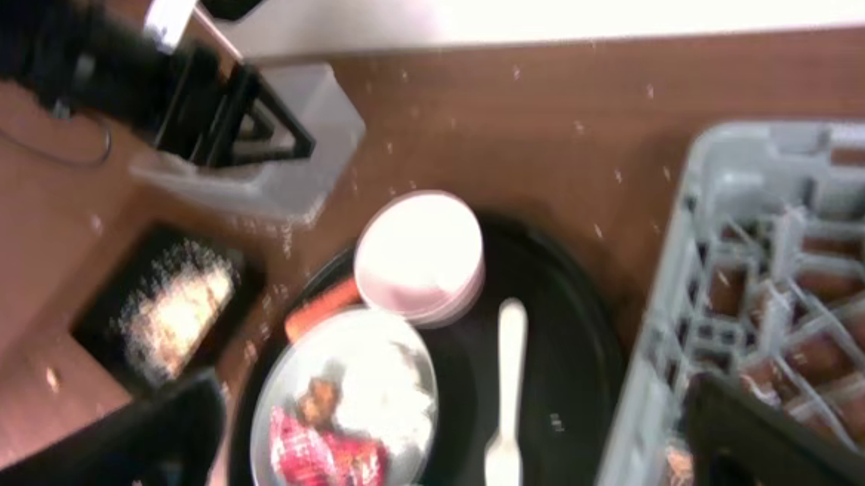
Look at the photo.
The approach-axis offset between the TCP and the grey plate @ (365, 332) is 11.7 inches.
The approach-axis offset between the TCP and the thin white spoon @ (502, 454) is 6.7 inches.
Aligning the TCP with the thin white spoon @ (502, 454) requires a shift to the right.
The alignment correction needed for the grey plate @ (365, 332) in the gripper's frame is 3.2 inches left and 8.5 inches down.
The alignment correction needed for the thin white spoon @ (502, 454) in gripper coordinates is 1.5 inches right and 8.8 inches down.
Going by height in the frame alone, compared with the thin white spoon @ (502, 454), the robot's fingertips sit higher.
